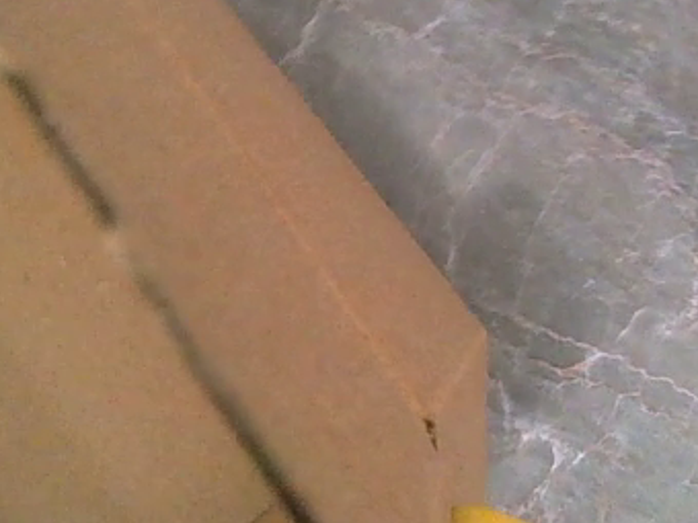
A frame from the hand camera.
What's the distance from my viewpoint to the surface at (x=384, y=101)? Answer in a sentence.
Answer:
By my estimate, the surface at (x=384, y=101) is 252 millimetres from the camera.
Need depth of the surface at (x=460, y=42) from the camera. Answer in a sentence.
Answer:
Relative to the camera, the surface at (x=460, y=42) sits at a depth of 247 millimetres.
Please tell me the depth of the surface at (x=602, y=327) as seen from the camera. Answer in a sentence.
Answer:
The surface at (x=602, y=327) lies at roughly 244 millimetres from the camera.
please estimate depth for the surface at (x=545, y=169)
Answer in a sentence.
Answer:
From where the picture was taken, the surface at (x=545, y=169) is about 245 millimetres away.
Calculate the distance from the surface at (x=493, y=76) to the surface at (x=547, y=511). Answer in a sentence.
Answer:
A string stretched from the surface at (x=493, y=76) to the surface at (x=547, y=511) would measure 138 millimetres.
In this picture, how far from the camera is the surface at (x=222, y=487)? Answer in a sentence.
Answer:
From the viewpoint of this photo, the surface at (x=222, y=487) is 244 millimetres away.
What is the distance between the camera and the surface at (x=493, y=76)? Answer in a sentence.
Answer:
The z-distance from the camera to the surface at (x=493, y=76) is 246 millimetres.
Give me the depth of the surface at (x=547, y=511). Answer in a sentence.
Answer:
The depth at the surface at (x=547, y=511) is 250 millimetres.
